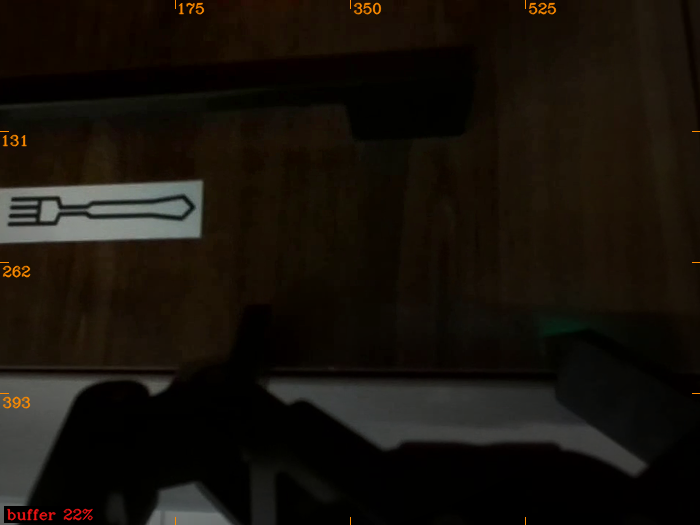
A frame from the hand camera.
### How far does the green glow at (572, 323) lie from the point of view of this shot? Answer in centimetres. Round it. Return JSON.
{"result_cm": 15}

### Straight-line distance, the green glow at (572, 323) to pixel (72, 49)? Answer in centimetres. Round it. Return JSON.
{"result_cm": 18}

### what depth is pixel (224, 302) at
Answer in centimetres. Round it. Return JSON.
{"result_cm": 16}

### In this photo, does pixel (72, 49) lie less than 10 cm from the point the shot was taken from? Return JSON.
{"result": false}

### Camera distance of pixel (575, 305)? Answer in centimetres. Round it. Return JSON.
{"result_cm": 15}

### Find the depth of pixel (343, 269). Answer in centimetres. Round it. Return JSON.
{"result_cm": 16}

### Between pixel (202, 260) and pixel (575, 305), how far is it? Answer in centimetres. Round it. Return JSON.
{"result_cm": 11}

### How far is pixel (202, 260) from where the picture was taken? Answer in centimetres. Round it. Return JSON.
{"result_cm": 16}

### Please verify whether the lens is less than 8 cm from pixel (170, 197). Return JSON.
{"result": false}

